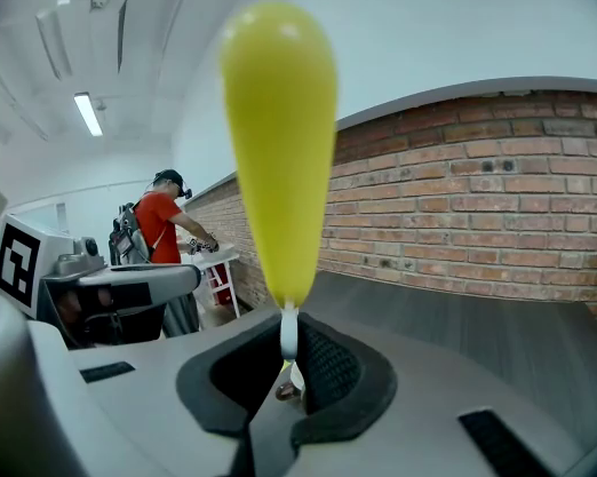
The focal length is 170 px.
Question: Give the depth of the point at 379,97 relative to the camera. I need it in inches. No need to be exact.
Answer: about 16 inches

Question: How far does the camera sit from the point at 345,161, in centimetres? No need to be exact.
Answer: about 70 centimetres

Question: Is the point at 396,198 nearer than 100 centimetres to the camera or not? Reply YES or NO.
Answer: YES

